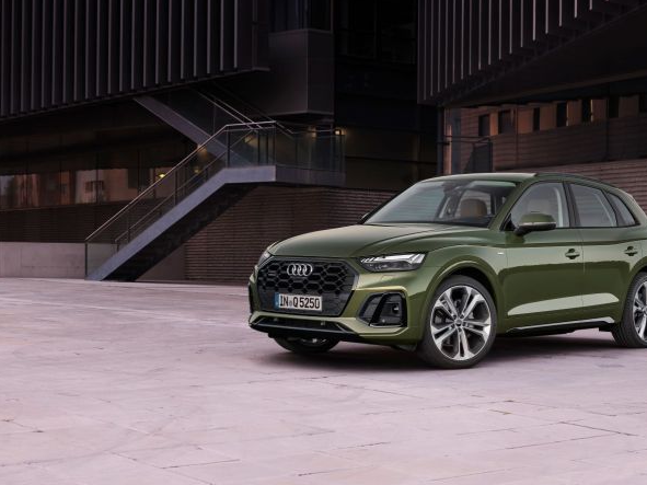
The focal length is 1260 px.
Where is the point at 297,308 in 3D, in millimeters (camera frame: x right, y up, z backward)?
(-217, -545, -10476)

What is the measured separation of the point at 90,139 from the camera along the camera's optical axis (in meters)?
41.2

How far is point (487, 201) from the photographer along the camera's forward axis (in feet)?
37.5

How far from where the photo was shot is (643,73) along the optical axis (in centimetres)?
2236

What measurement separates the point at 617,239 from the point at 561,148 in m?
12.1

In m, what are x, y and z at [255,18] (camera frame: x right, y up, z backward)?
(-1.77, 5.85, -33.07)

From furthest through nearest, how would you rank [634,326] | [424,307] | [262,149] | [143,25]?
1. [143,25]
2. [262,149]
3. [634,326]
4. [424,307]

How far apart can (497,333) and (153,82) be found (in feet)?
83.7

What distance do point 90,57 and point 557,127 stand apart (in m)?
17.2

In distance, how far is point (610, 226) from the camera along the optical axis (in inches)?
488

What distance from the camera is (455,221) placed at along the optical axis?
37.0 feet

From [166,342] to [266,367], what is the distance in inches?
111

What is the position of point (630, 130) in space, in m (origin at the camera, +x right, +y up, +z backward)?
(5.50, 2.00, -22.49)

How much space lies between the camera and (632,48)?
20.9 m

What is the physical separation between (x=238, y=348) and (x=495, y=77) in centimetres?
1276

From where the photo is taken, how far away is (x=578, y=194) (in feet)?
40.1

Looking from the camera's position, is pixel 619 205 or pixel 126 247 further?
pixel 126 247

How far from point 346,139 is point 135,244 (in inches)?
261

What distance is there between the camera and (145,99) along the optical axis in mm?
36102

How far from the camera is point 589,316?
11910 mm

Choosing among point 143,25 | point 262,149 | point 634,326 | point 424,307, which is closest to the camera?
point 424,307

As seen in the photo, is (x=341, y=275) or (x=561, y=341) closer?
(x=341, y=275)

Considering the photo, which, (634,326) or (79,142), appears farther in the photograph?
(79,142)
